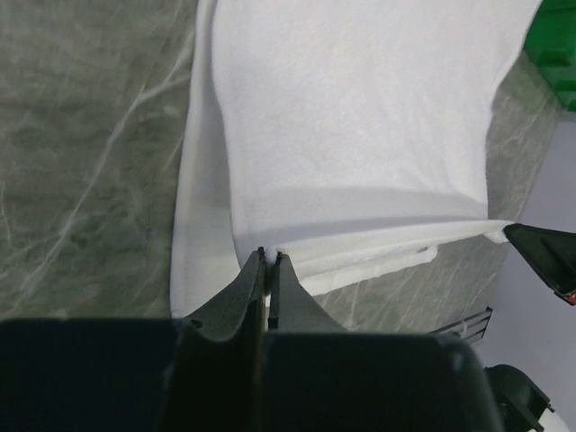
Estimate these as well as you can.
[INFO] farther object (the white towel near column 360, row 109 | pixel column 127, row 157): The white towel near column 360, row 109
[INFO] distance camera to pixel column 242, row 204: 21.0 centimeters
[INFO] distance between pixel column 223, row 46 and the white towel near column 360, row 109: 11.7 centimeters
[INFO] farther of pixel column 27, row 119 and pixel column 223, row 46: Pixel column 223, row 46
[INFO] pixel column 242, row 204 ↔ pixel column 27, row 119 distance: 10.9 centimeters
